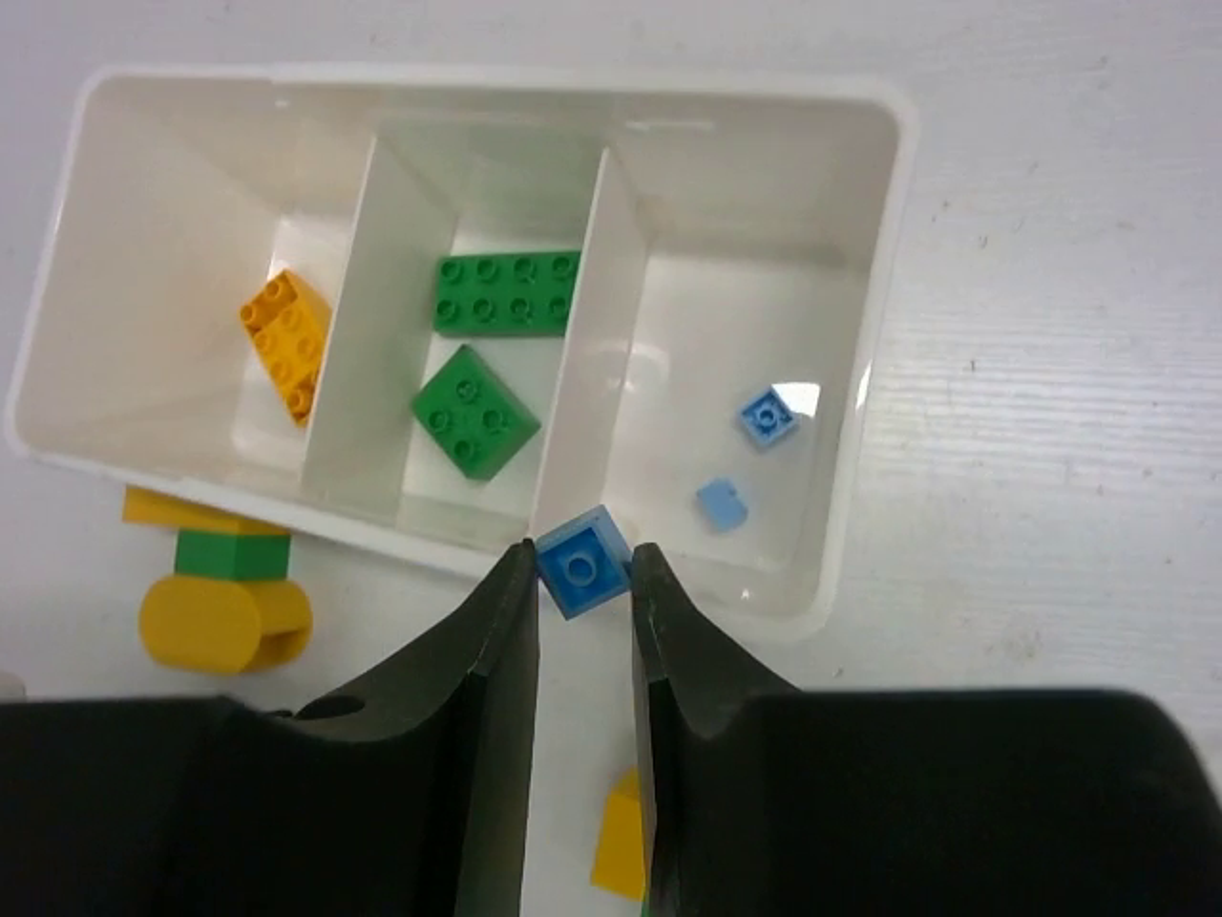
Operator: If you nudge a selection box from the orange brick at (287, 341) to the small blue brick at (583, 560) on this image using arrow keys, do you press left or right?
a: left
b: right
Robot: b
Operator: To push the orange brick at (287, 341) toward the small blue brick at (583, 560), which side of the orange brick at (287, 341) does my hand go on, left or right, from the camera's view?
a: right
b: left
Robot: b
Operator: If a second camera were placed far out along the first camera's view direction, facing back at it, which object would it see as more distant, the small blue brick at (583, 560) or the orange brick at (287, 341)?
a: the orange brick
b: the small blue brick
Robot: b
